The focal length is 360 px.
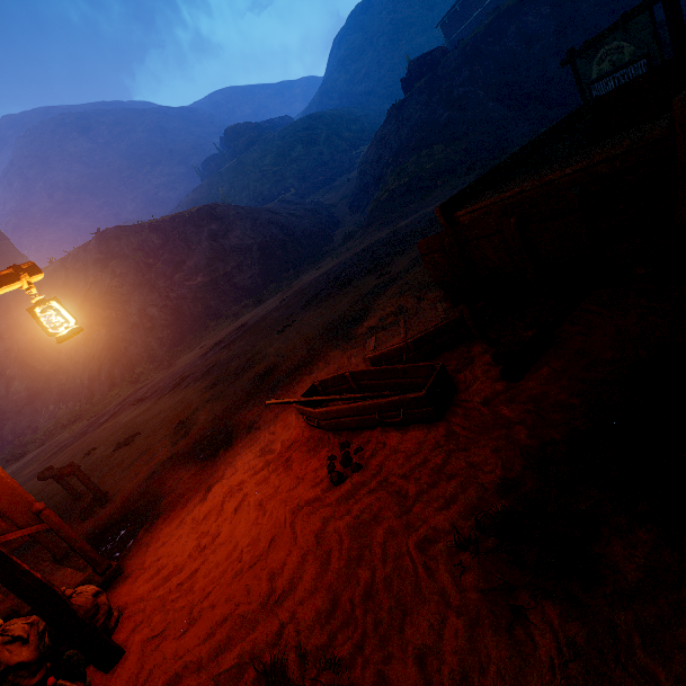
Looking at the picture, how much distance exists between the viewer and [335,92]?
78.9 m

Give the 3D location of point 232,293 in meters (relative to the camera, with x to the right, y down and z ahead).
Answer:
(-8.85, -3.97, 28.72)

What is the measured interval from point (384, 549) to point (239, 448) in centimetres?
333

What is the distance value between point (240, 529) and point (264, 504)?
12.8 inches

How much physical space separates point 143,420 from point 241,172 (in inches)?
2391

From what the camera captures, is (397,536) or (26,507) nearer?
(397,536)

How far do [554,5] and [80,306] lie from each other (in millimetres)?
41819

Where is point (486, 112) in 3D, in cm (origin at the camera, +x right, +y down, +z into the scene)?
(950, -1536, 2418)

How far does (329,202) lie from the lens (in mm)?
45498

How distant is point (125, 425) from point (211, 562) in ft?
35.3

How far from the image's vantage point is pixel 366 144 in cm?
5805

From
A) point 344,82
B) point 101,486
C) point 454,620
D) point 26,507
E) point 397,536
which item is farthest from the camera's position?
point 344,82

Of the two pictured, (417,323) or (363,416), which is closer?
(363,416)

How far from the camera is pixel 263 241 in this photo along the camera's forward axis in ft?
103

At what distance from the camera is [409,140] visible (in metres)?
29.1

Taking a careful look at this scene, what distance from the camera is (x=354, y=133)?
60694 mm

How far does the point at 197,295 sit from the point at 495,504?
29824 millimetres

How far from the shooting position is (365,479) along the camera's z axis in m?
3.18

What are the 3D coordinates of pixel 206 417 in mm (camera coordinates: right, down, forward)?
(-2914, 1586, 7646)

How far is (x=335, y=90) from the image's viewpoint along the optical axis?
78983 millimetres

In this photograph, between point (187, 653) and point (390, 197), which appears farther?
point (390, 197)

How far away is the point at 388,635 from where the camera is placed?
1.97 m

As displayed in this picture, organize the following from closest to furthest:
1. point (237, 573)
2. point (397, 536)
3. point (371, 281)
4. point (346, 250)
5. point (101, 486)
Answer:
point (397, 536) < point (237, 573) < point (101, 486) < point (371, 281) < point (346, 250)
